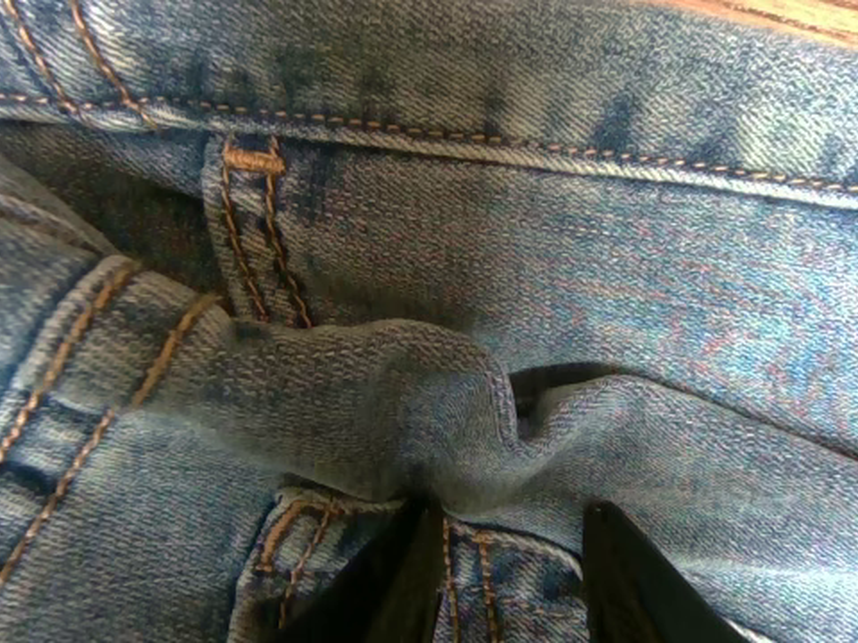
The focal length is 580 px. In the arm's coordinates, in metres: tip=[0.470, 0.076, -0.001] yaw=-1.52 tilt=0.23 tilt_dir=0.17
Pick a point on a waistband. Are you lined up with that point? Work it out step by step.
Waistband: at (658, 170)
Where the gripper would land: (510, 528)
Gap right in the image ≈ 0.021 m
Gap up in the image ≈ 0.057 m
Image right, in the arm's axes = (cos(yaw), sin(yaw)) = (cos(-1.52), sin(-1.52)) = (0.051, -0.999)
Image up, in the arm's axes = (-sin(yaw), cos(yaw)) = (0.999, 0.051)
Move = gap right * image right + gap up * image up = 0.021 * (0.051, -0.999) + 0.057 * (0.999, 0.051) = (0.058, -0.018) m
Goal = tip + move = (0.470, 0.076) + (0.058, -0.018) = (0.528, 0.058) m
Distance to move = sqrt(0.058^2 + (-0.018)^2) = 0.061 m
Lined up (within 0.02 m)? 0.061 >= 0.02, so no
